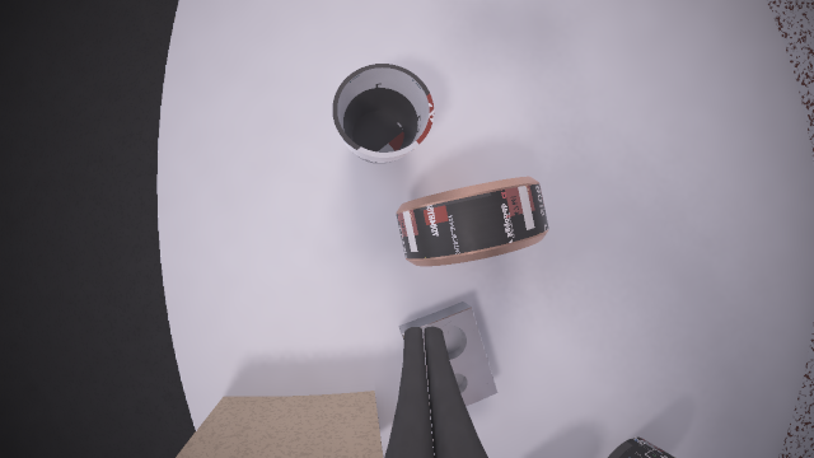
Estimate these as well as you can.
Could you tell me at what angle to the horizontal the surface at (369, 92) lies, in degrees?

~81°

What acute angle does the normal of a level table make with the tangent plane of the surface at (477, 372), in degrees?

~90°

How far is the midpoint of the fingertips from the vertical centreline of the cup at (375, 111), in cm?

~10 cm

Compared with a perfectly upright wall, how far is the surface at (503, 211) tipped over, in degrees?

~88°

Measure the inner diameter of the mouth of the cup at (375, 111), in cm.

~5 cm

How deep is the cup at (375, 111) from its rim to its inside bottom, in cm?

~5 cm

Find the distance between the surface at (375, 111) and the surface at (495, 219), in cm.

~12 cm

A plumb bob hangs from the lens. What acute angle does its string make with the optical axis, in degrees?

~8°

